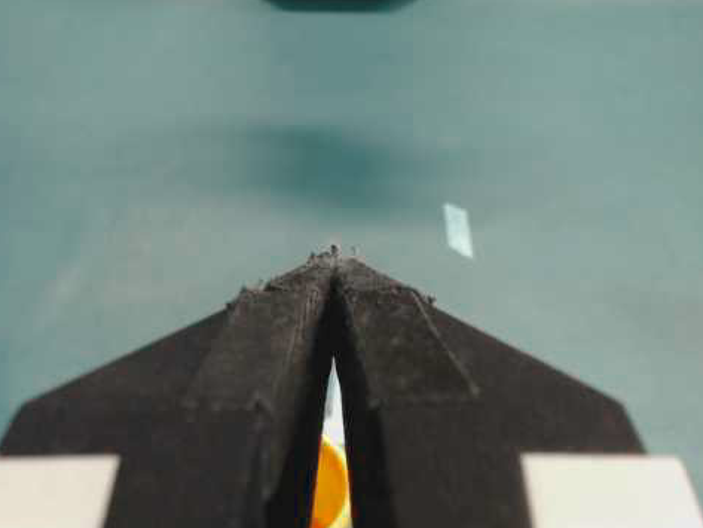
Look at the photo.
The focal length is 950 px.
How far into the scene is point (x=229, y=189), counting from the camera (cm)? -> 57.1 centimeters.
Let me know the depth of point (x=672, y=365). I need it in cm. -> 48.8 centimeters.
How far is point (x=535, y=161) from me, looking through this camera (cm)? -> 61.0 centimeters.
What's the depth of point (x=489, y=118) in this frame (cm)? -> 64.1 centimeters.
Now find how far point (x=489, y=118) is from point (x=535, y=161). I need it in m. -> 0.052 meters.
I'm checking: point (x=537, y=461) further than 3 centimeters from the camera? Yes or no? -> Yes.
